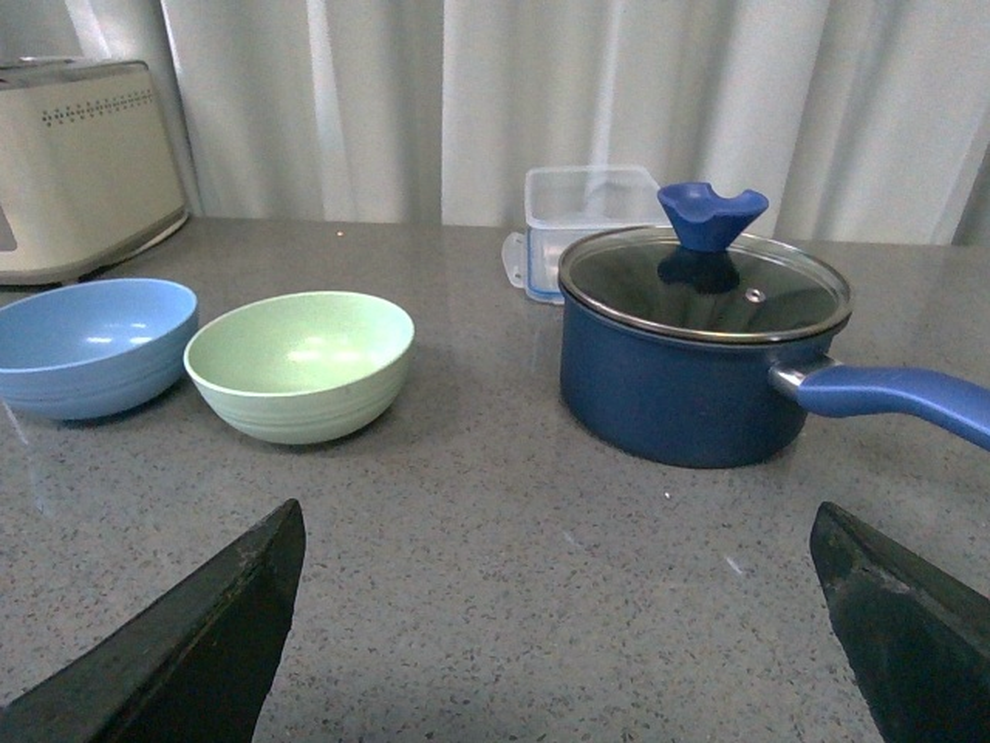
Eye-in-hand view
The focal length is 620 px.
**Disregarding distance from the camera, which is smaller: the green bowl at pixel (294, 367) or the blue knob?
A: the green bowl
B: the blue knob**
B

**depth relative to the camera, the blue bowl at pixel (84, 344) vs the pot at pixel (696, 344): farther or closer?
A: farther
B: closer**
A

**The blue knob won't move. To reach it, does the pot at pixel (696, 344) go up or down in the image?
A: down
B: up**
B

**In this photo, with respect to the green bowl at pixel (294, 367), does the blue knob appear left or right?
A: left
B: right**
B

**To end up at the blue bowl at pixel (84, 344), should the pot at pixel (696, 344) be nudged left or right?
A: left
B: right**
A

**From the blue knob, which vertical direction in the image leads to the blue bowl at pixel (84, 344)? Select up or down.
A: up
B: down**
B

**which way does the blue knob move in the image to get to the green bowl at pixel (294, 367), up or down?
A: down
B: up**
A

